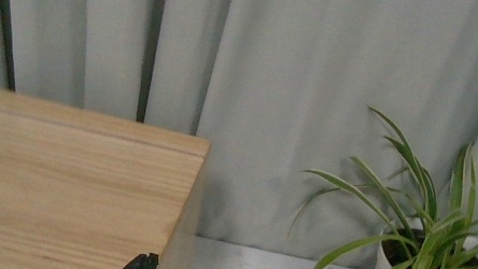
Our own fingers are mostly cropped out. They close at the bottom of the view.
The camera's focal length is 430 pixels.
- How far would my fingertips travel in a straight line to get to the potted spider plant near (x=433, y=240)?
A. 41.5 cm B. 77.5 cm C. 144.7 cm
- A
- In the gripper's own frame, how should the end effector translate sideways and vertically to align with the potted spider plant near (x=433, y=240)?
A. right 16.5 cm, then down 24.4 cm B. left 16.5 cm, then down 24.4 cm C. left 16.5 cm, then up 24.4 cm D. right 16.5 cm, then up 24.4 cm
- A
